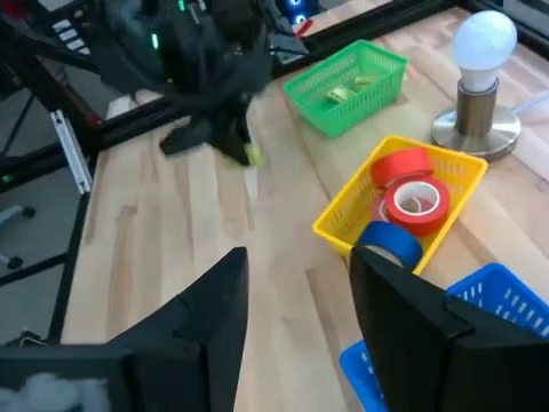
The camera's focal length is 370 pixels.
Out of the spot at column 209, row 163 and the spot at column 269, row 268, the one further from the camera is the spot at column 209, row 163.
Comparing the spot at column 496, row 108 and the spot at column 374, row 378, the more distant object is the spot at column 496, row 108.
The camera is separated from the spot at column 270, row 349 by 372 mm.
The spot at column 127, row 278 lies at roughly 492 mm from the camera.
